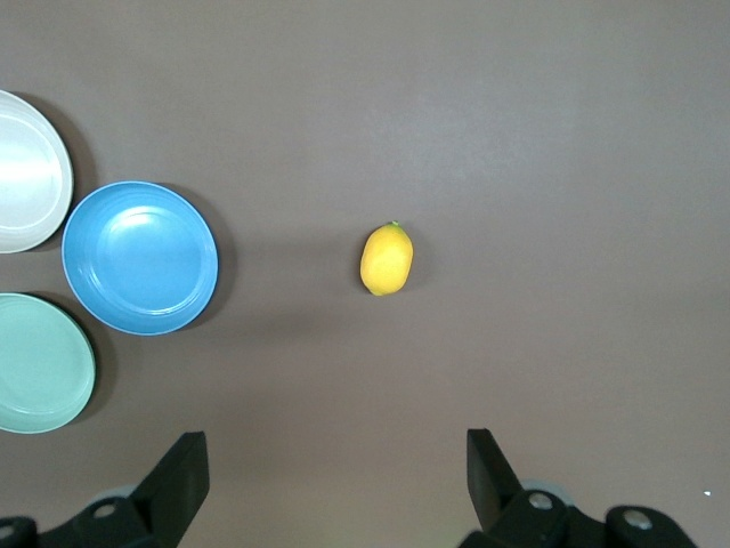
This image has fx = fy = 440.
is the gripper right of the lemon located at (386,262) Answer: No.
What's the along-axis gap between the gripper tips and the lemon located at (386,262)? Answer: 0.371 m.
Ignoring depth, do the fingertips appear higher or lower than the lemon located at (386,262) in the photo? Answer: Lower.
